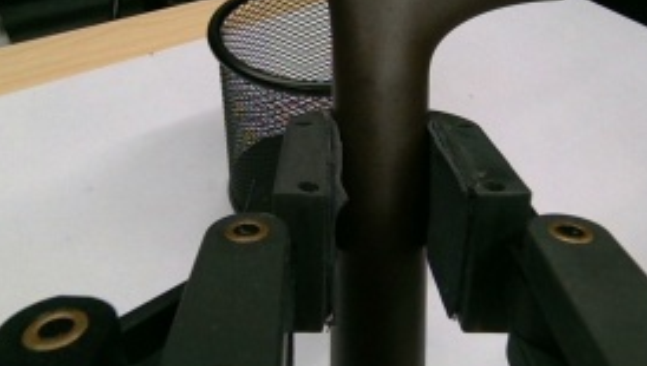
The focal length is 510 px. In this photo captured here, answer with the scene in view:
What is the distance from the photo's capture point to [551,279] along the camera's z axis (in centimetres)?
6.4

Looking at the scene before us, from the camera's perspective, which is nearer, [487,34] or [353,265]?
[353,265]

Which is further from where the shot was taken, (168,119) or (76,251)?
(168,119)

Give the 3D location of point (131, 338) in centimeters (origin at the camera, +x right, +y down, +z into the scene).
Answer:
(-2.5, 2.0, 6.9)

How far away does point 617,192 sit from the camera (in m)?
0.297

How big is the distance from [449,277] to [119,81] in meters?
0.318

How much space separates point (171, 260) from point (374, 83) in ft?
0.617

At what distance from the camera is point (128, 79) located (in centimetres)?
35.0

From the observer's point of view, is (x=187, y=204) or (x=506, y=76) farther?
(x=506, y=76)

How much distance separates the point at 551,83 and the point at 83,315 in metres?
0.383

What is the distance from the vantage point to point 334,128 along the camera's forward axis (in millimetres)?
94

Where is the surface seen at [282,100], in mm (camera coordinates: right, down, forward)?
(-16, -32, 195)

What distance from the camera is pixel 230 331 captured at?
0.056 meters

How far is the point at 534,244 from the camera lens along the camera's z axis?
0.229 ft

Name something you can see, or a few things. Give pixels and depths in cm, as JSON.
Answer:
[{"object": "dark comb", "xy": [381, 95], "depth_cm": 8.8}]

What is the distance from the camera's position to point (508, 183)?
3.05 inches

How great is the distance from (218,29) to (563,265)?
0.182m

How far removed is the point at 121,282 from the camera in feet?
0.784
